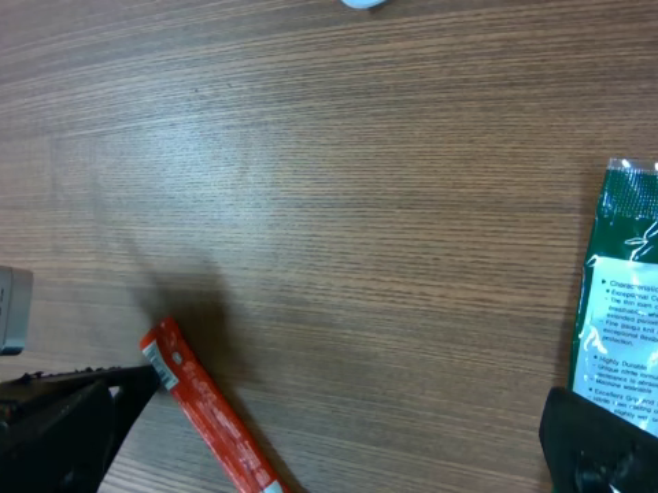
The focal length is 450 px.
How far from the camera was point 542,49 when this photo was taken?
214 millimetres

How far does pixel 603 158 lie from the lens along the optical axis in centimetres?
20.8

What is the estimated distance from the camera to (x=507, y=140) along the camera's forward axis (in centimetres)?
22.1

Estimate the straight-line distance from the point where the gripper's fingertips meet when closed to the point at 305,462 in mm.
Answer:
193

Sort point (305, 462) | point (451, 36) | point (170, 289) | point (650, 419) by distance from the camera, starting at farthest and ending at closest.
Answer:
point (170, 289)
point (305, 462)
point (451, 36)
point (650, 419)

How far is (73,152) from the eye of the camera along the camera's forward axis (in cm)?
30.9

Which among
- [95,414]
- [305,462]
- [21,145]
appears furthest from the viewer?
[21,145]

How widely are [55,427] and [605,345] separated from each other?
217 millimetres

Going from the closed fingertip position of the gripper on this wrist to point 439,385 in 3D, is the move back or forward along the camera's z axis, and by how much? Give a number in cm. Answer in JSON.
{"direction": "forward", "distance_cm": 14.1}

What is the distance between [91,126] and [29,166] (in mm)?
65

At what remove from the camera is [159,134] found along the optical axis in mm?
286

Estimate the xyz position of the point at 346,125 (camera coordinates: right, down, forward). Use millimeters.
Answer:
(10, -67, 247)

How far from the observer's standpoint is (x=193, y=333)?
0.283 m

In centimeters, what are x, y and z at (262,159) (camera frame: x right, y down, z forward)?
(-3.9, -5.2, 26.3)

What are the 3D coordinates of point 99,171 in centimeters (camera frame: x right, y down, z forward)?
(-15.7, -5.1, 30.3)

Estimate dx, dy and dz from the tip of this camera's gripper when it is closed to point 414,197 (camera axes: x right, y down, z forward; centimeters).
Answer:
(4.6, -6.0, 14.1)

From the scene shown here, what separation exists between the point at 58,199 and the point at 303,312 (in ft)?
0.661

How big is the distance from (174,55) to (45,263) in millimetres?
177

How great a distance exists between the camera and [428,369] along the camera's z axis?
23.7 cm

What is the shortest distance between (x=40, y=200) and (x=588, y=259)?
0.353 m

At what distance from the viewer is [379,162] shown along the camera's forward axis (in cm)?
24.1

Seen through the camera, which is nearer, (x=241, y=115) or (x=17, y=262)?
(x=241, y=115)

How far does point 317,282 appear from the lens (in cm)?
25.5

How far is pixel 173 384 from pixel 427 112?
22.2 cm

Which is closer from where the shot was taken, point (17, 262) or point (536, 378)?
point (536, 378)

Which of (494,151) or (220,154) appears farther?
(220,154)

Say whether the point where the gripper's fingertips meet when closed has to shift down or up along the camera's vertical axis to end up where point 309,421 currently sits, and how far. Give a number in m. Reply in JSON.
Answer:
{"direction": "down", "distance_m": 0.068}
